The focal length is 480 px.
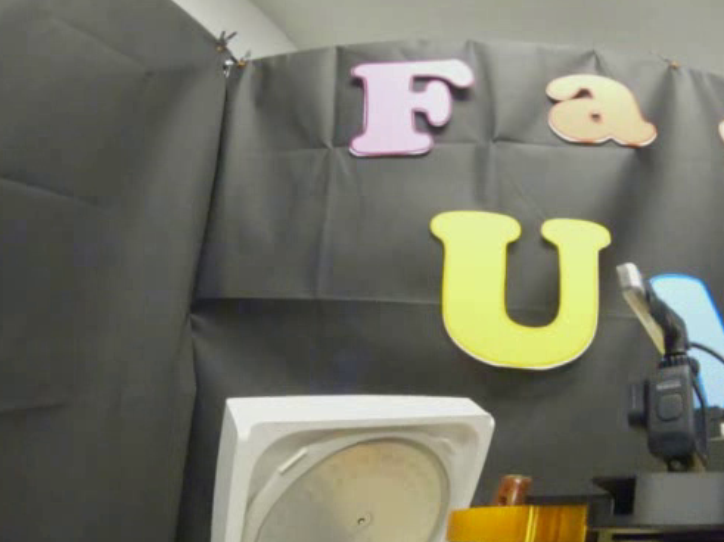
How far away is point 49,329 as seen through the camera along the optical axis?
634mm

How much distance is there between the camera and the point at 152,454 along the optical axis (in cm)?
79.9

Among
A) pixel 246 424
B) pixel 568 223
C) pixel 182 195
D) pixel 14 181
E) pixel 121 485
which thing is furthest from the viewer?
pixel 182 195

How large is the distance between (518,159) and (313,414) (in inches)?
34.37

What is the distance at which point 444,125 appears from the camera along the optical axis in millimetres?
1044

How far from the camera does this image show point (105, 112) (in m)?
0.795

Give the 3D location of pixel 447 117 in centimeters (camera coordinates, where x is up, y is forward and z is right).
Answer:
(41.9, 104.8, 20.7)

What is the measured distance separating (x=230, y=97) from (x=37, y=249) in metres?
0.787

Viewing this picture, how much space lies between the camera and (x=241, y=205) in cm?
108.5

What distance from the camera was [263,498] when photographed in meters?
0.283

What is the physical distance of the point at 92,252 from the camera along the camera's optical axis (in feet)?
2.444

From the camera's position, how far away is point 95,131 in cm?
76.6

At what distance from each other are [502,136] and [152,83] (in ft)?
2.563

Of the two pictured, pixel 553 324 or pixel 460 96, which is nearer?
pixel 553 324

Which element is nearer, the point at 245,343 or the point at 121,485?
the point at 121,485

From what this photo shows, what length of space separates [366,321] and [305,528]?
632 millimetres

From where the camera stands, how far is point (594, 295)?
2.784 feet

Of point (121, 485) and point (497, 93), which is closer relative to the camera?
point (121, 485)

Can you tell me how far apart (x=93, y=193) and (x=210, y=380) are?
51.8 cm

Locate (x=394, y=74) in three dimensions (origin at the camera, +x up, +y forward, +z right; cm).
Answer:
(58.0, 111.3, 10.0)

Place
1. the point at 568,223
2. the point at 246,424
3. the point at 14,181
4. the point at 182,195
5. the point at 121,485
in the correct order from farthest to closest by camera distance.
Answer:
the point at 182,195 → the point at 568,223 → the point at 121,485 → the point at 14,181 → the point at 246,424

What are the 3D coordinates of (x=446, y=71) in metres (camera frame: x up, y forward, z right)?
(0.583, 1.084, 0.225)

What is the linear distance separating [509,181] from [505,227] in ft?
0.418
